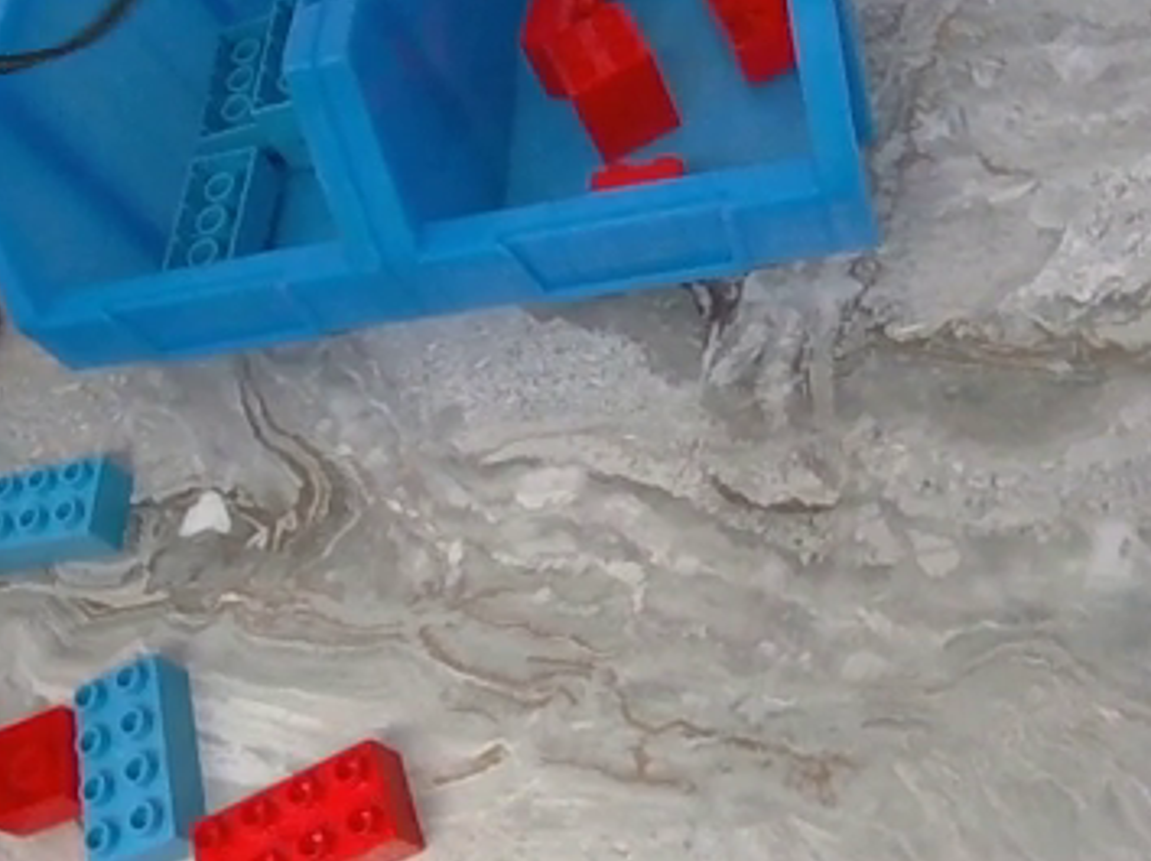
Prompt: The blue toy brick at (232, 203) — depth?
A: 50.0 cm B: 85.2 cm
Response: A

